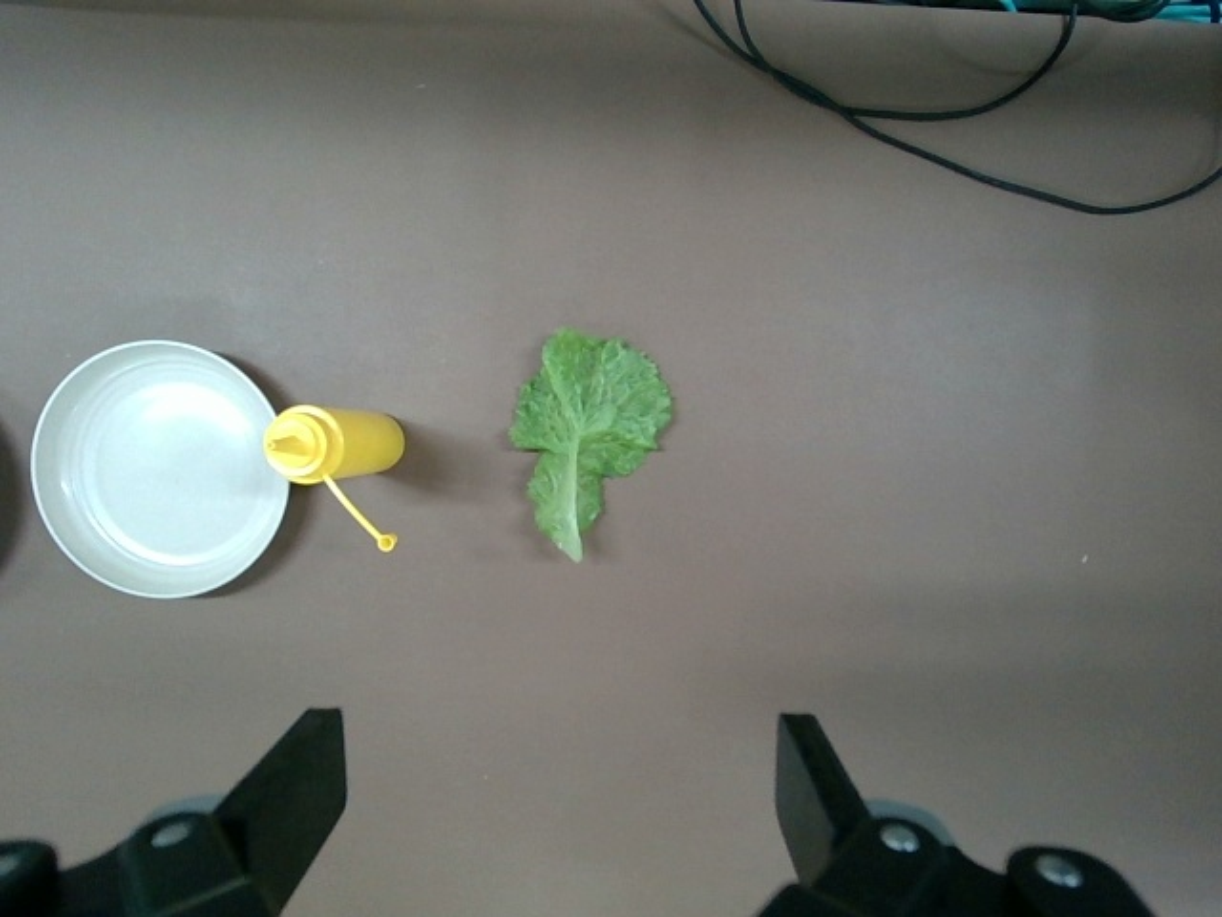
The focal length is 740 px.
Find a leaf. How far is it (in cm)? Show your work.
Pixel: (596, 405)
Edges: (531, 498), (633, 348)
Size in pixels = √((633 − 531)² + (498 − 348)²) = 181 px
Real size ≈ 14.1 cm
Distance = focal length × real size ÷ size in pixels = 740 × 14.1 ÷ 181 = 57.6 cm
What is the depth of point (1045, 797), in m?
0.602
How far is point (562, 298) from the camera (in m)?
0.579
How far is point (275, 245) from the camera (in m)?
0.577
